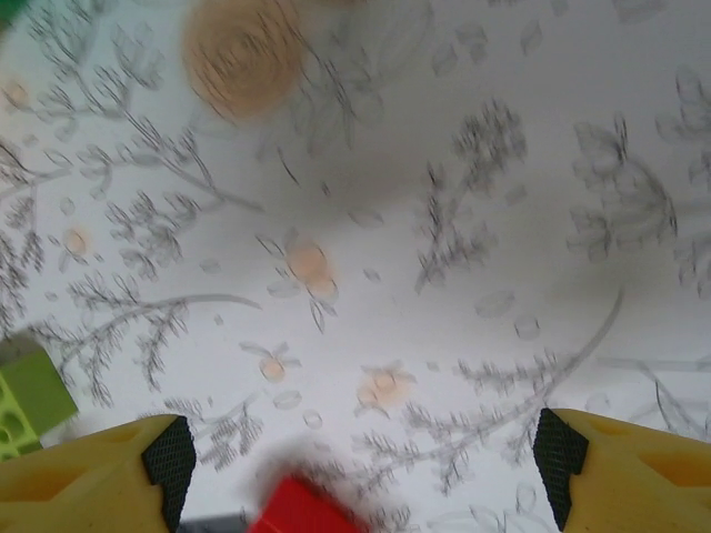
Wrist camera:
1. How far in the gripper's pointing direction does the green brick at (36, 400) lie beyond the fingertips? Tell me briefly.
6.4 centimetres from the fingertips.
2. The green brick at (36, 400) left of the gripper? (Y/N)
Y
